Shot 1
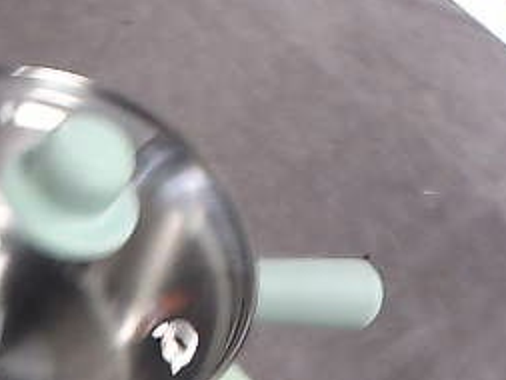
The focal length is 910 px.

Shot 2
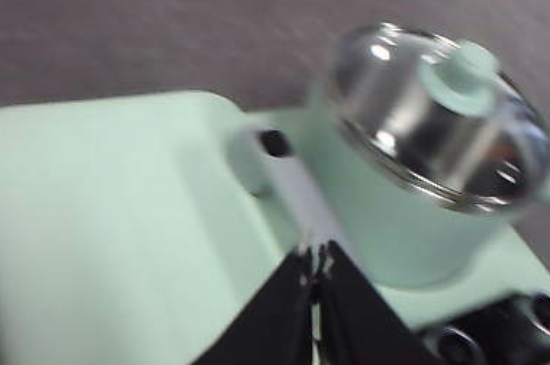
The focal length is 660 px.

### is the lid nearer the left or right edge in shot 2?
right

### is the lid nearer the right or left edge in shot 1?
left

